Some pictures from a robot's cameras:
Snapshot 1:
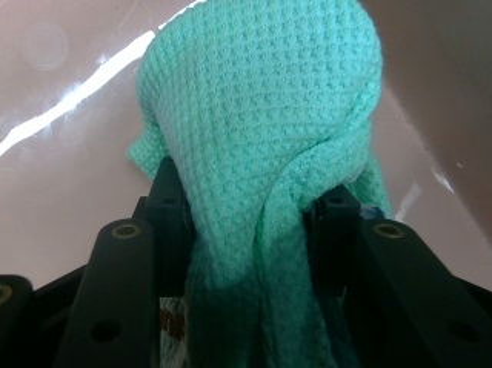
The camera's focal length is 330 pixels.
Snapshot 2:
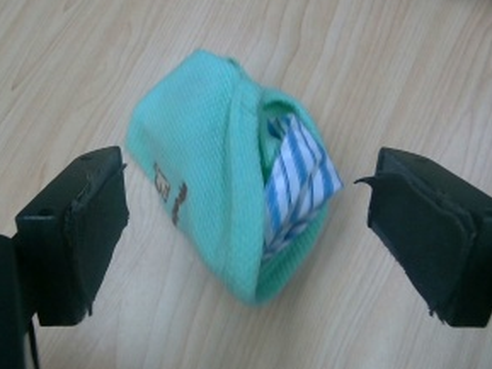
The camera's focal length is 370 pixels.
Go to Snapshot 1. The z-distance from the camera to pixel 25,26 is 0.106 m.
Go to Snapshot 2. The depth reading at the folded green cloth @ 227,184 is 0.174 m.
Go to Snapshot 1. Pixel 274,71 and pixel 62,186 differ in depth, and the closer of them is pixel 274,71.
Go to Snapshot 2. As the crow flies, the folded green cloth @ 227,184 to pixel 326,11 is 0.152 m.
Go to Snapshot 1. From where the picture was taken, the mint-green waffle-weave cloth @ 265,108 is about 0.081 m away.
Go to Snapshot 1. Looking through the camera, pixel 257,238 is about 0.081 m away.
